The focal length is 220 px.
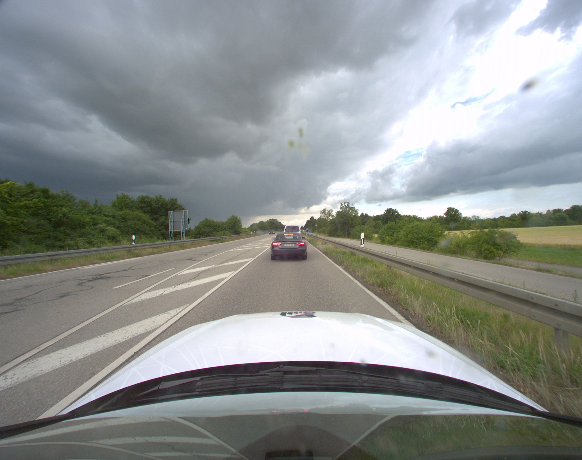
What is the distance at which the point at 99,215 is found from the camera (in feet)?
78.7

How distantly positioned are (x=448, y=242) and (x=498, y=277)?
28.0 ft

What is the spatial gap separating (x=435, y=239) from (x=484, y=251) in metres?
4.93

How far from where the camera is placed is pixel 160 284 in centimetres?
627

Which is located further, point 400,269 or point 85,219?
point 85,219

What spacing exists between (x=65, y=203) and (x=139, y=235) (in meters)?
7.22

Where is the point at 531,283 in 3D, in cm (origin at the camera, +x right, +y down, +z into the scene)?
(639, 147, 588)

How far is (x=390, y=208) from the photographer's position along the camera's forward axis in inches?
2979

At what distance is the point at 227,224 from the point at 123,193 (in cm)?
1927

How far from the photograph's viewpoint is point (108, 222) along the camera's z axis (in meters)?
23.7

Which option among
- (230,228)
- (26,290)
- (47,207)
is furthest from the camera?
(230,228)

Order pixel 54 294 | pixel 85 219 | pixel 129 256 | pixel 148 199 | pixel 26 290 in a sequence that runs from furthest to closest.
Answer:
1. pixel 148 199
2. pixel 85 219
3. pixel 129 256
4. pixel 26 290
5. pixel 54 294

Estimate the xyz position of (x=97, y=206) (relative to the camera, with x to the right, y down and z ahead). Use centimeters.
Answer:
(-2313, -261, 2549)

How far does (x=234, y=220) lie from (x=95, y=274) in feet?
141

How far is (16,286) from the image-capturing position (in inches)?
252

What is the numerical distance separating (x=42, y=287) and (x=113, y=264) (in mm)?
4391

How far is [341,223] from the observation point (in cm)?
3691

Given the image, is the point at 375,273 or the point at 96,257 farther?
the point at 96,257

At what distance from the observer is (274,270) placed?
8.10m

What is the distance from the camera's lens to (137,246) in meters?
14.0

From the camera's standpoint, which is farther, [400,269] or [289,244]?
[289,244]

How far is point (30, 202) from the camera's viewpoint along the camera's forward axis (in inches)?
675

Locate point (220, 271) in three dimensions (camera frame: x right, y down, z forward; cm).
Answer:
(-276, 157, 803)
